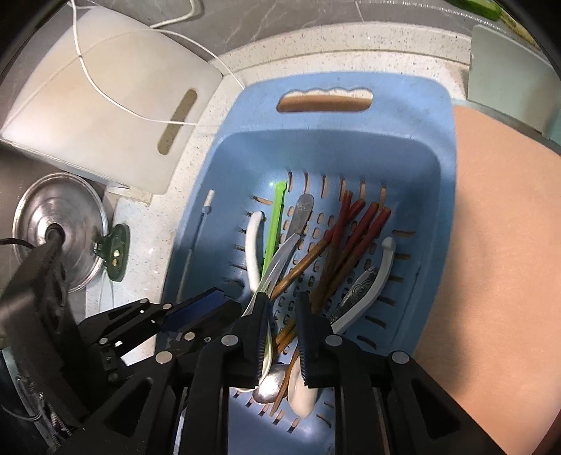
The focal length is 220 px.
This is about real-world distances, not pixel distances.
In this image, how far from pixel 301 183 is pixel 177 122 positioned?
0.874ft

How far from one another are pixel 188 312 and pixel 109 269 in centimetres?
40.2

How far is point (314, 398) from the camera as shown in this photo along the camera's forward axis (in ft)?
0.446

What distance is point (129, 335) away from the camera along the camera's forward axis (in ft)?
0.367

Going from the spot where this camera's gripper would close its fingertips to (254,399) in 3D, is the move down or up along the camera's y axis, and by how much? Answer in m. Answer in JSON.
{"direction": "down", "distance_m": 0.120}

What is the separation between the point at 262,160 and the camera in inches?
7.46

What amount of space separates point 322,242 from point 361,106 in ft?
0.358

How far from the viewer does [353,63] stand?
206mm

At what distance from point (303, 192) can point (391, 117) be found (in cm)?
11.2

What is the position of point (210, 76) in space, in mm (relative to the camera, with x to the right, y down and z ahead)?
(-138, -324, 313)

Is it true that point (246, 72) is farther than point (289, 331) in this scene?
Yes

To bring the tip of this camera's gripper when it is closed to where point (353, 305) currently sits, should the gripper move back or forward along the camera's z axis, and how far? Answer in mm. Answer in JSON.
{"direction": "forward", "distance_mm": 28}

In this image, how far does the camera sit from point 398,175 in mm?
130

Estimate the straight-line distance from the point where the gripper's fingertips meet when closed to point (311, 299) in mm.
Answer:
52

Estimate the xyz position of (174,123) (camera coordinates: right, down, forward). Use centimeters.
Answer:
(-18.3, -20.5, 29.5)

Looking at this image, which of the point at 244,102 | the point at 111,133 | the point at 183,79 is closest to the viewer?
the point at 244,102

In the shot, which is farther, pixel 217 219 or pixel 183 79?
pixel 183 79

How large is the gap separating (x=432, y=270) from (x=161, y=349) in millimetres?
219

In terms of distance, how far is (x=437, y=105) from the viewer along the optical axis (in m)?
0.086

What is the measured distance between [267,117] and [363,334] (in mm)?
183

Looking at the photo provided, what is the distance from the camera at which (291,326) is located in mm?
178

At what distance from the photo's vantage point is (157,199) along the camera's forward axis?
0.339 meters

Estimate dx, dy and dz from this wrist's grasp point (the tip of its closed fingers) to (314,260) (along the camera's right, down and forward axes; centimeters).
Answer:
(2.6, -2.2, 5.2)

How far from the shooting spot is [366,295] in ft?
0.496

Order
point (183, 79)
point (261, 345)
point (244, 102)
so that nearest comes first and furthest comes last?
point (261, 345), point (244, 102), point (183, 79)

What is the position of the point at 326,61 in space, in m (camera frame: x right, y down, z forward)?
(0.065, -0.264, 0.226)

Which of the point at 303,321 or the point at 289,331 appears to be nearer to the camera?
the point at 303,321
